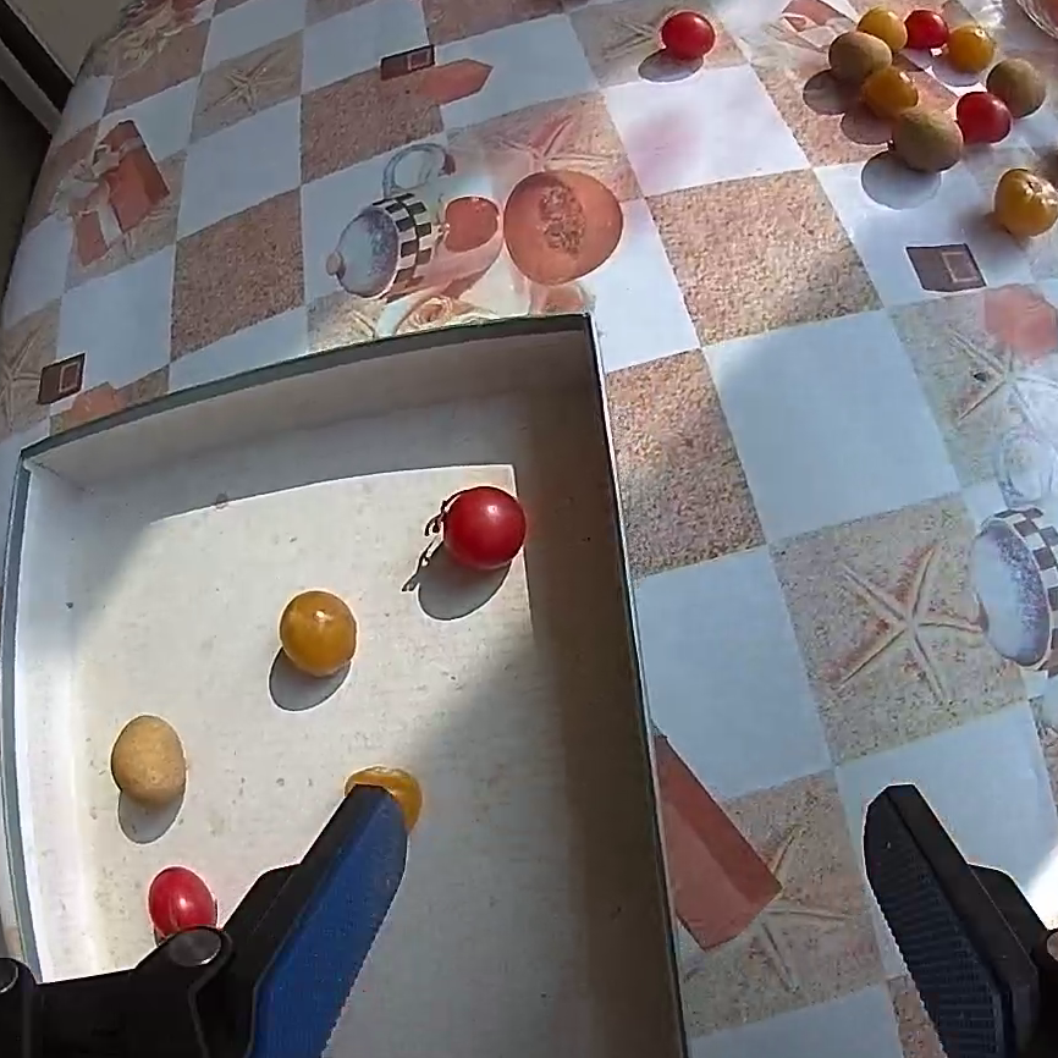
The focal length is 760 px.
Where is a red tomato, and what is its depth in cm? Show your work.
Position in the image: (480, 518)
Opposite edges: (443, 537), (524, 519)
Span in the image = sqrt((524 - 443)**2 + (537 - 519)**2) = 83 px
True span ~ 2.2 cm
Distance from the camera = focal length * true span / span in the image = 760 * 2.2 / 83 = 20.1 cm
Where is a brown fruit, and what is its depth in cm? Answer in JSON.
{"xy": [1017, 83], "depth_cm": 22.4}
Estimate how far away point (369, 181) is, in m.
0.252
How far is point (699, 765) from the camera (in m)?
0.203
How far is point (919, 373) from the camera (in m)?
0.221
